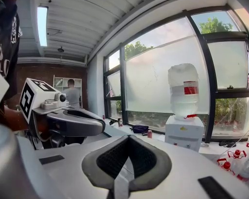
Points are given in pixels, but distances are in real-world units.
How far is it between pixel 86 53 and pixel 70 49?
0.610 meters

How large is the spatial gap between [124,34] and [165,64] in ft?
4.279

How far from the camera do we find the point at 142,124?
1542 millimetres

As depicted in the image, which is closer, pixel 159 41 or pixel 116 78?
pixel 159 41

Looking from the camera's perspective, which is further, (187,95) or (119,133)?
(119,133)

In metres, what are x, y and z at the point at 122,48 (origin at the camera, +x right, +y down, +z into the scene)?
(-0.075, -1.406, 1.776)

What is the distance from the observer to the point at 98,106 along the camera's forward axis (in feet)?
7.613

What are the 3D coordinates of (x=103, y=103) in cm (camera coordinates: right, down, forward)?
(-70.2, 13.1, 246.3)

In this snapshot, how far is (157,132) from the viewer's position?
1.189m

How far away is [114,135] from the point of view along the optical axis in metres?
1.696

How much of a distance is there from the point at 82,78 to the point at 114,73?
1571mm

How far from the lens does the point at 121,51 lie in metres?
1.769

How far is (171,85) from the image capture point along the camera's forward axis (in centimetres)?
54.9

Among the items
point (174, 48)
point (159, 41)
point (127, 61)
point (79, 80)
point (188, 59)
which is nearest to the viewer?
point (188, 59)

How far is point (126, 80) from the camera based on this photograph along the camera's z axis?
1.773 metres

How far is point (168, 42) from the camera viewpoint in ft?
3.218

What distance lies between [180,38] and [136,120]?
183.8 cm

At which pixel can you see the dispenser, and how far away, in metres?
(185, 132), 0.423 metres
